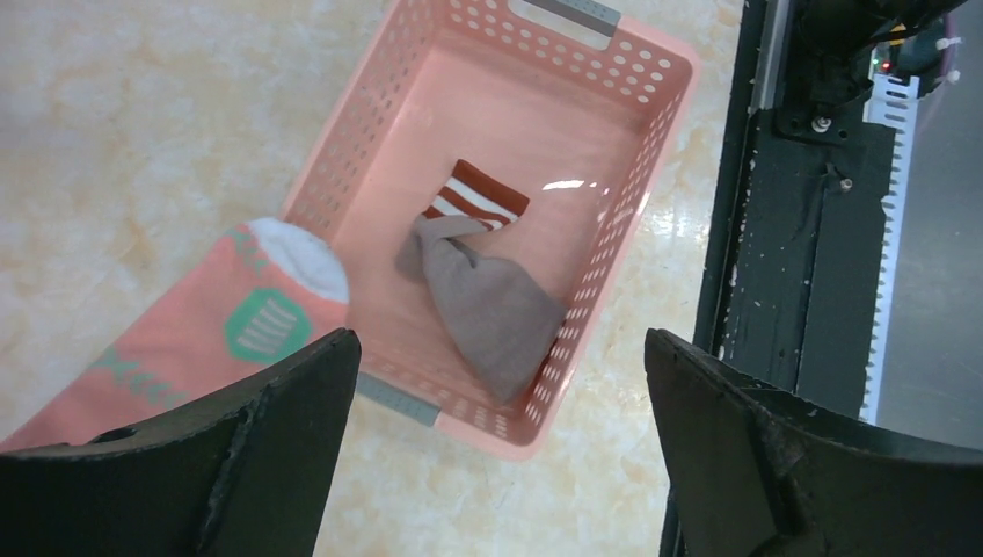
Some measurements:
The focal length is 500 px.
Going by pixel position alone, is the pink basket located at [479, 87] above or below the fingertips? above
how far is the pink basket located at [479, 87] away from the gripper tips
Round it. approximately 32 cm
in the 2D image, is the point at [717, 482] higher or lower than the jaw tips lower
